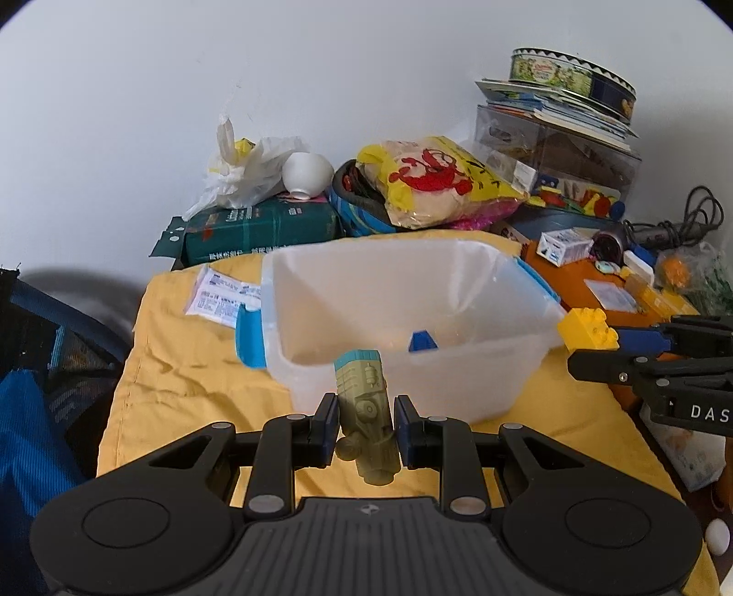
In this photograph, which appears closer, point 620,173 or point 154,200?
point 620,173

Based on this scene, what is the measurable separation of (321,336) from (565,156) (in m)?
0.547

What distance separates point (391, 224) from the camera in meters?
0.558

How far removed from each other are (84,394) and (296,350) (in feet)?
1.614

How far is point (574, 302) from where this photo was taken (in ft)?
1.507

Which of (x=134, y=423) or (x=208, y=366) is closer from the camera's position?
(x=134, y=423)

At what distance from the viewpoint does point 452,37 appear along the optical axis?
1.716ft

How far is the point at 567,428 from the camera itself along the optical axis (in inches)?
13.45

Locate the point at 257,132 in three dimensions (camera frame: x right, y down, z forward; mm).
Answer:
(-218, -391, 588)

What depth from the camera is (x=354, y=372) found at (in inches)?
5.82

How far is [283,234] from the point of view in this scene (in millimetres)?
547

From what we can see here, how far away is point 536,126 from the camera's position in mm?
446

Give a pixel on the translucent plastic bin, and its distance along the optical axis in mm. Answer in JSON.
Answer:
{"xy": [458, 390], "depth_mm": 289}

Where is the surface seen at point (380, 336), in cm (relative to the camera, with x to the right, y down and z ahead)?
(1.9, 1.5, 43.7)

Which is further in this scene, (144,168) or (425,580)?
(144,168)

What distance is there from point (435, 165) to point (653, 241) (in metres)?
0.432

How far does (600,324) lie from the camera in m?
0.175

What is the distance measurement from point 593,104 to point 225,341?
677 mm
